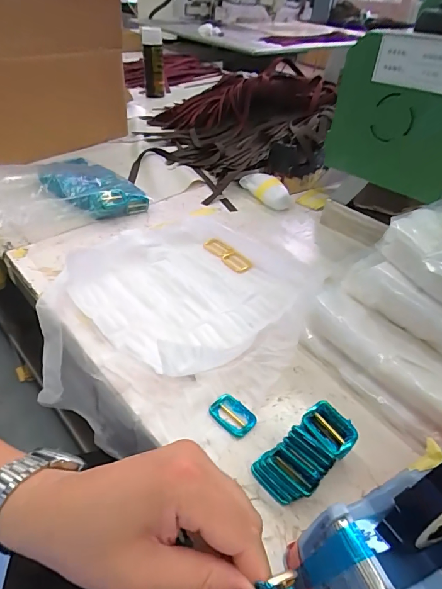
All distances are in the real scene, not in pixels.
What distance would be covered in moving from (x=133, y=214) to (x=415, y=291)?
485mm

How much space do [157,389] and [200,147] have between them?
0.693 m

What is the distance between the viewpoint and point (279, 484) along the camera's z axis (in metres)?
0.321

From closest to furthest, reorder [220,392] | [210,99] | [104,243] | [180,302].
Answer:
1. [220,392]
2. [180,302]
3. [104,243]
4. [210,99]

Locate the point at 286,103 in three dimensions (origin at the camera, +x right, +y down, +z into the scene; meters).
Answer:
(0.171, -0.503, 1.011)

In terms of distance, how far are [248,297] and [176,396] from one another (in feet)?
0.595

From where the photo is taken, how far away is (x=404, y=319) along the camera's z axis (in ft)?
1.324

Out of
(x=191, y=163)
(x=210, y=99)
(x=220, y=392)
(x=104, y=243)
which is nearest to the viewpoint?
(x=220, y=392)

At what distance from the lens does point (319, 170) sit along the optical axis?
0.777 metres

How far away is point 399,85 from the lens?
389 mm

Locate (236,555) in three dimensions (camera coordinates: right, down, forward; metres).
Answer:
(0.009, 0.145, 0.214)

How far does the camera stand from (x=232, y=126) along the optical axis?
96.3 cm

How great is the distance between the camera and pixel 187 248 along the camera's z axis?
0.596m

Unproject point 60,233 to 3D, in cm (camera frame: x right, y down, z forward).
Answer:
(-26.4, -10.1, 63.0)

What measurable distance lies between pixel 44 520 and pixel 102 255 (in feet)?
1.242

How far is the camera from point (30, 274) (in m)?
0.545

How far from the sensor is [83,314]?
46.9cm

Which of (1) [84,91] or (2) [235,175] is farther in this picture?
(1) [84,91]

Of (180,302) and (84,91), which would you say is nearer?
(180,302)

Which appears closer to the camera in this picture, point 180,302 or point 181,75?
point 180,302

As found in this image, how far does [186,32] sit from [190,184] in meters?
1.536

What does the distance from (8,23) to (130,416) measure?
2.852 ft

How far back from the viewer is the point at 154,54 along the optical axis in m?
1.230
